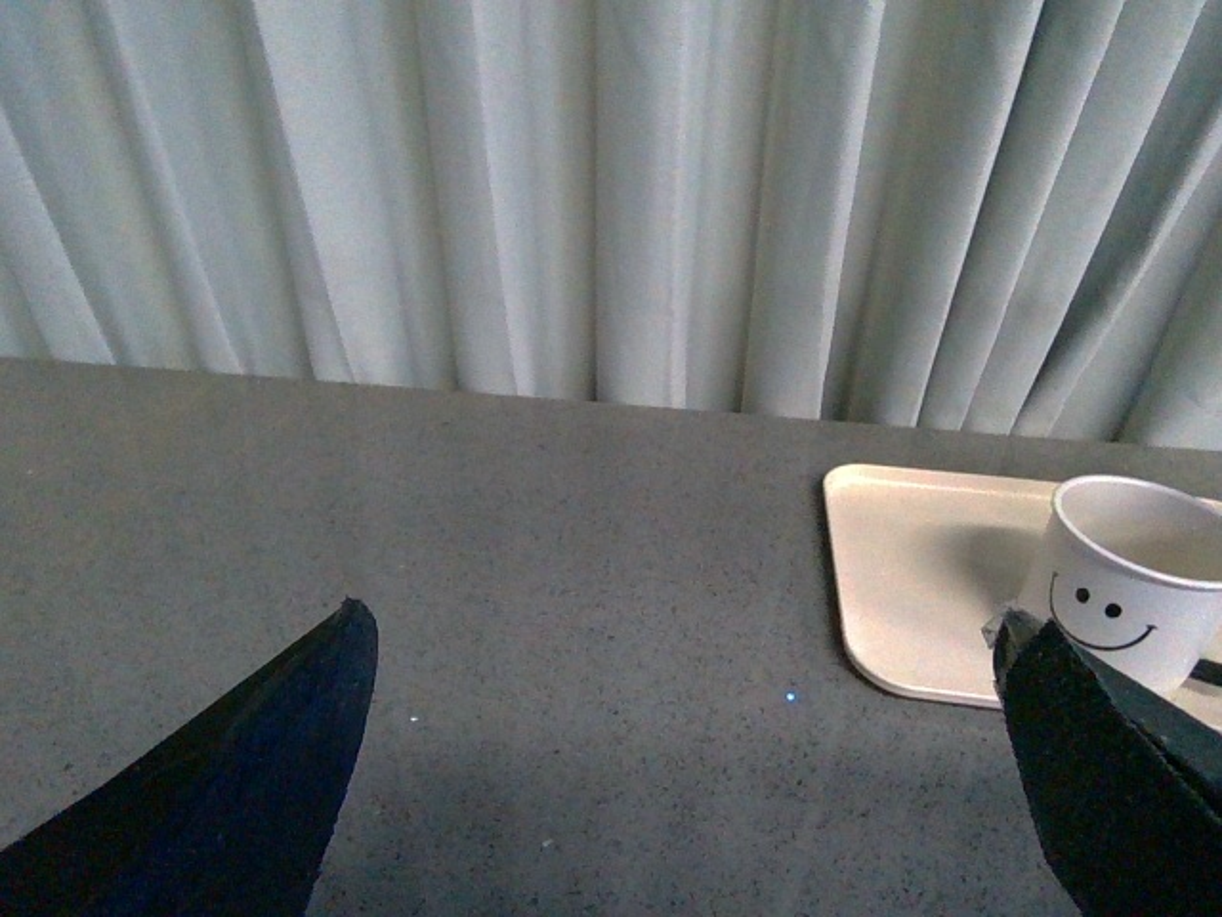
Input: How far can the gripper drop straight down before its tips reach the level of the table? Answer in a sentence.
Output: The tips are 23.7 cm up.
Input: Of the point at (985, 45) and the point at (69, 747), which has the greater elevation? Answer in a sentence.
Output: The point at (985, 45) is higher.
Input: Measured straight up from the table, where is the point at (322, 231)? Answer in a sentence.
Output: Its height is 15.8 cm.
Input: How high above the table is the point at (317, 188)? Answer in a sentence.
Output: Its height is 19.1 cm.
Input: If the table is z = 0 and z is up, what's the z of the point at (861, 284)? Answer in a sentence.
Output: Its height is 12.4 cm.
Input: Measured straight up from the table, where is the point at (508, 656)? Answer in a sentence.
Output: It's 0.0 cm up.
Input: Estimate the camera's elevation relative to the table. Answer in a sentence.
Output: The camera is at 30.7 cm.
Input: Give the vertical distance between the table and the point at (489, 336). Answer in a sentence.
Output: Its height is 6.7 cm.
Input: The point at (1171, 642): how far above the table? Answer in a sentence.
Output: It's 5.0 cm up.
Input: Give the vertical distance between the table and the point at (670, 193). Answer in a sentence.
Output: Its height is 19.6 cm.
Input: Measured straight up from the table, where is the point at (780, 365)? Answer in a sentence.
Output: Its height is 5.9 cm.
